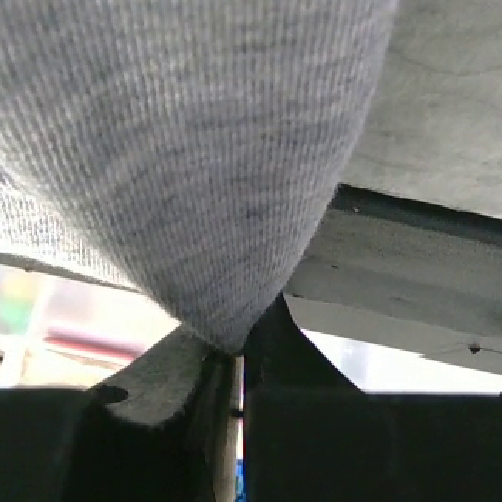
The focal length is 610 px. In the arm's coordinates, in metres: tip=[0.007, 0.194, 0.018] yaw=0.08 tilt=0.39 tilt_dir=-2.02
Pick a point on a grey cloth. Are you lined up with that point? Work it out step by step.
Grey cloth: pixel (91, 53)
Spot straight below the gripper: (255, 251)
Error right in the image: about -0.012 m
Error up in the image: about 0.094 m
Image right, in the arm's axes = (cos(yaw), sin(yaw)) = (cos(0.08), sin(0.08)) = (0.997, 0.080)
Image up, in the arm's axes = (-sin(yaw), cos(yaw)) = (-0.080, 0.997)
Move = error right * image right + error up * image up = -0.012 * (0.997, 0.080) + 0.094 * (-0.080, 0.997) = (-0.019, 0.093) m
New position = tip + move = (0.007, 0.194) + (-0.019, 0.093) = (-0.012, 0.287) m
Distance to move = sqrt((-0.019)^2 + 0.093^2) = 0.095 m
Lined up (within 0.02 m)? 0.095 >= 0.02, so no
